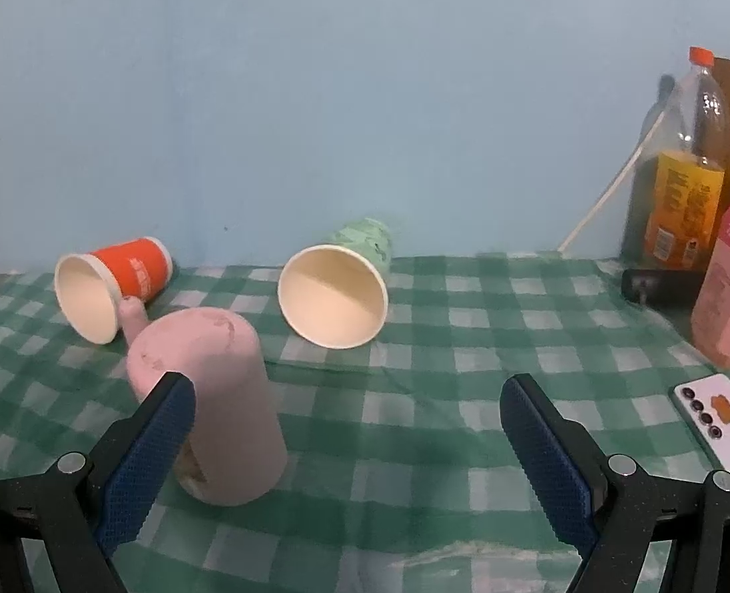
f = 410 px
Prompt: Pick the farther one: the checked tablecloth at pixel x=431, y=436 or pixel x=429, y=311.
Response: pixel x=429, y=311

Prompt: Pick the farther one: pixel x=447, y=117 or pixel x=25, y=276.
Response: pixel x=25, y=276

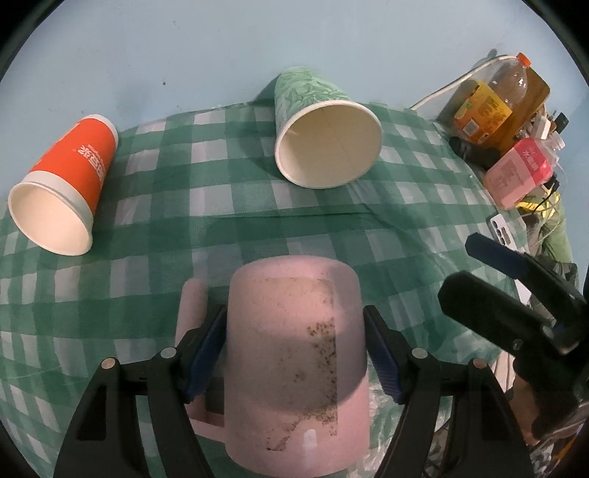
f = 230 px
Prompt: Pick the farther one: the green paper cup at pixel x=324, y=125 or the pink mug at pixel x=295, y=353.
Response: green paper cup

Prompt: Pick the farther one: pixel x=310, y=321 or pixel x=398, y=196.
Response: pixel x=398, y=196

